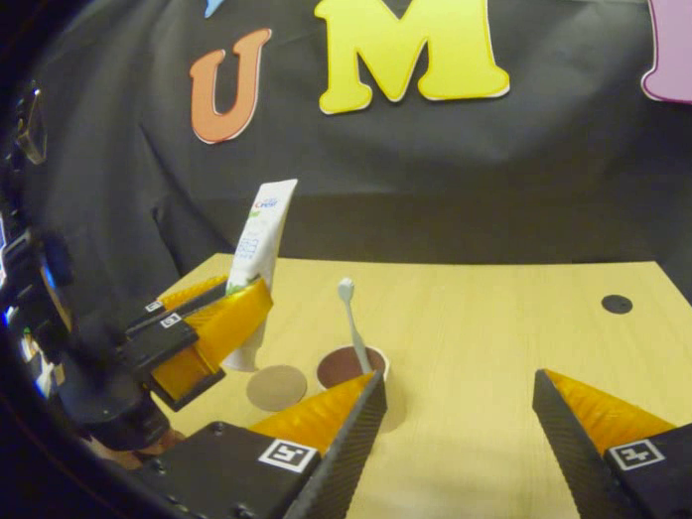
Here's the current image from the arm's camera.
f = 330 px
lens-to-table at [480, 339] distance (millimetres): 396
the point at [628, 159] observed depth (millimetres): 321
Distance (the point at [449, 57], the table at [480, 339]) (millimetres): 495
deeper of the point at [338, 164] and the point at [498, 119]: point at [338, 164]
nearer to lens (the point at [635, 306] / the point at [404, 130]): point at [635, 306]
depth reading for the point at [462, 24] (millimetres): 349
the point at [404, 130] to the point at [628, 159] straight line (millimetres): 382
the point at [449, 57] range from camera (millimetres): 389
